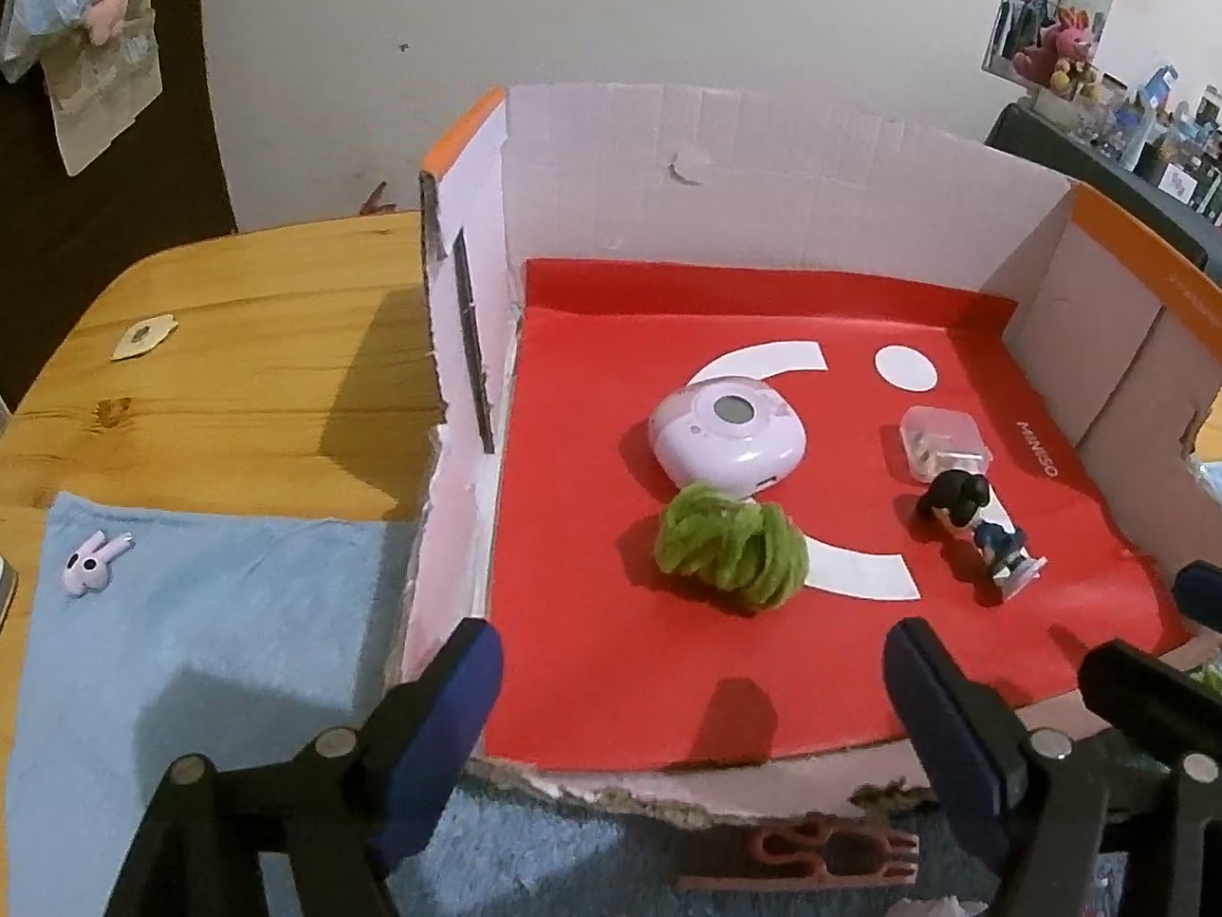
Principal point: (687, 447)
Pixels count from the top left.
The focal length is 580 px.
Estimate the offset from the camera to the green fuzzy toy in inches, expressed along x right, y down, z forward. (0.4, 0.9, 6.1)
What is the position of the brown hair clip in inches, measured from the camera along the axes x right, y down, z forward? (1.1, 3.7, 4.8)
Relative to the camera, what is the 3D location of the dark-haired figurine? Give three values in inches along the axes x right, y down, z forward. (3.9, 0.8, 7.3)
